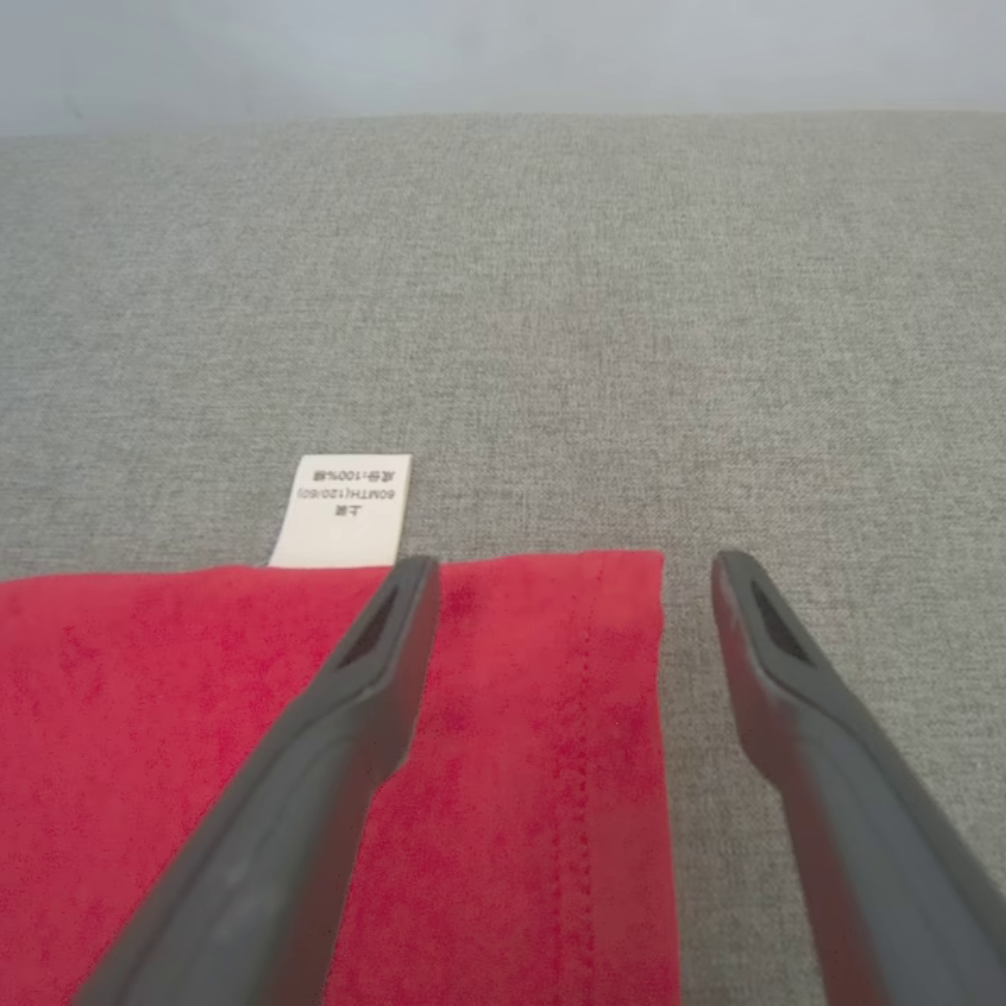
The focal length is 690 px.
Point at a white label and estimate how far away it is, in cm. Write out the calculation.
Position in the image: (347, 500)
Opposite edges: (287, 512), (404, 512)
Size in pixels = 404 - 287 = 117 px
Actual size ~ 2.6 cm
Depth = focal length * actual size / size in pixels = 690 * 2.6 / 117 = 15.3 cm
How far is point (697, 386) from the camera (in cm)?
17.2
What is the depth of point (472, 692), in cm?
13.6
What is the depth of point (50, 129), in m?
0.38
